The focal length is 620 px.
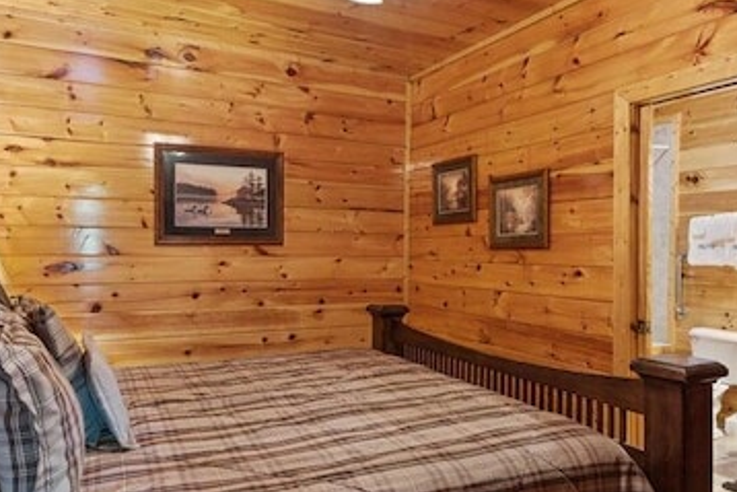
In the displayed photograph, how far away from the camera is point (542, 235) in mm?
3217

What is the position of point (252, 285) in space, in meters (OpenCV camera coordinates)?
(-0.72, 0.25, 3.89)

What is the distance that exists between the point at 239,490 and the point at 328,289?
2.76 metres

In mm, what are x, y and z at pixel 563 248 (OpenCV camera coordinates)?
(988, 13, 3112)

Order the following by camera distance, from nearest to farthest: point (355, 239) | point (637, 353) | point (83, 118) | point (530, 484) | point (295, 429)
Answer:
point (530, 484) < point (295, 429) < point (637, 353) < point (83, 118) < point (355, 239)

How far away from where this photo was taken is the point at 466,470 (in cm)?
149

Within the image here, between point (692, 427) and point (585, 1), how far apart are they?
7.03 ft

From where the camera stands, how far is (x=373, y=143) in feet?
14.1

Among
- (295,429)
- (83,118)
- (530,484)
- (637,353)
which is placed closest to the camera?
(530,484)

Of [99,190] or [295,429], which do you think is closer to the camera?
[295,429]

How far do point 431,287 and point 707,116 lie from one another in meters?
2.37

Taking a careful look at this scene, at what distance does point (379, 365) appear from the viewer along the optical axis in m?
2.74

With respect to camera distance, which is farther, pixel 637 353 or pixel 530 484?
pixel 637 353

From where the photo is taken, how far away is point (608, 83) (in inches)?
112

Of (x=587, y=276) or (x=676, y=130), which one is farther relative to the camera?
(x=676, y=130)

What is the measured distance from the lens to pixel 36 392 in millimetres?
1245

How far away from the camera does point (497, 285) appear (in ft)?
11.6

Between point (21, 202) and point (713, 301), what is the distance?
4552mm

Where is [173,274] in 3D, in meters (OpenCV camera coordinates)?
(-1.15, 0.17, 3.69)

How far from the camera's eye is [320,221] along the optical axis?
4.10 meters

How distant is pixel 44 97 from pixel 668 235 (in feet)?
13.7

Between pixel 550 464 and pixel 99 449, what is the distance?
1.20 meters

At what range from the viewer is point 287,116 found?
4005 mm
